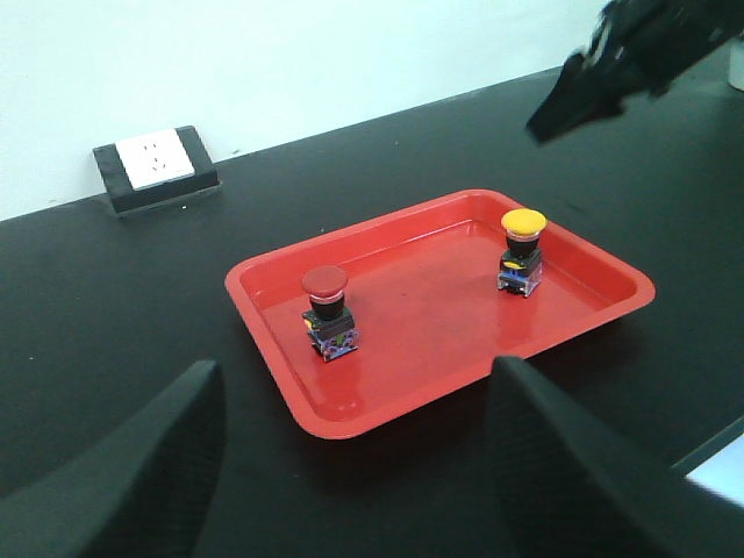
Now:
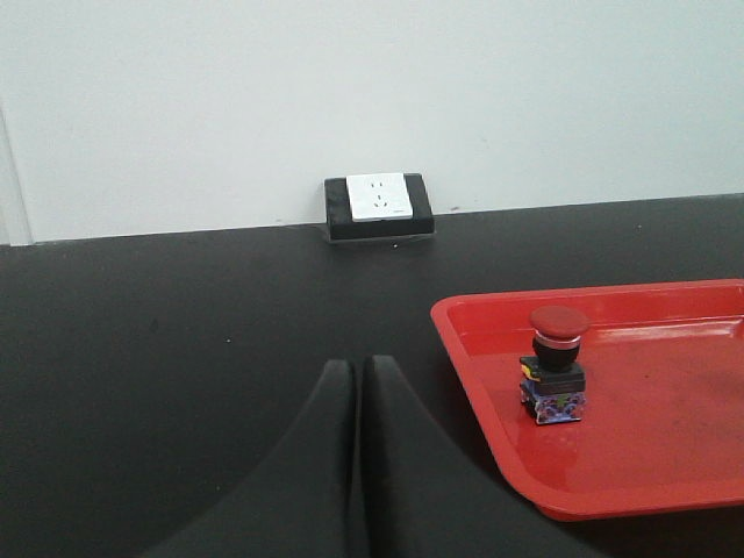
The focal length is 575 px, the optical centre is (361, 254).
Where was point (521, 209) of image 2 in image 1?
[297, 141]
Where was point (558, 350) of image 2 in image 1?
[328, 304]
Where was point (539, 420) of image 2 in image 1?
[326, 358]
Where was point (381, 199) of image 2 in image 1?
[158, 161]
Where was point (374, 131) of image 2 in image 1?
[133, 91]
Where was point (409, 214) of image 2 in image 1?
[191, 171]
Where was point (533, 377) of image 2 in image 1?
[313, 329]
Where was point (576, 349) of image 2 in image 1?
[341, 299]
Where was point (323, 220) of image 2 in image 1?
[102, 191]
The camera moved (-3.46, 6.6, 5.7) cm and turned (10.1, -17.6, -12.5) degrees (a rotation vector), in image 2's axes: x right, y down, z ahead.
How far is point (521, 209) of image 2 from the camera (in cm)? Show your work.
Match in image 1: (297, 141)
Lens distortion: small
Corrected for the turn = (297, 141) rotated by (-10.1, 17.6, 12.5) degrees = (489, 251)
Parallax in y = 251 - 209 = 42 px
Pixels from centre = 251 - 254 = -3 px
Depth = (focal length × move down - pixels from centre × move ahead) / parallax = (575 × 6.6 - (-3) × 5.7) / 42 = (3795 - (-17.1)) / 42 = 3812.1 / 42 = 90.8 cm
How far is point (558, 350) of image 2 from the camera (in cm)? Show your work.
Match in image 1: (328, 304)
Lens distortion: small
Corrected for the turn = (328, 304) rotated by (-10.1, 17.6, 12.5) degrees = (486, 423)
Parallax in y = 423 - 350 = 73 px
Pixels from centre = 423 - 254 = 169 px
Depth = (focal length × move down - pixels from centre × move ahead) / parallax = (575 × 6.6 - 169 × 5.7) / 73 = (3795 - 963.3) / 73 = 2831.7 / 73 = 38.8 cm
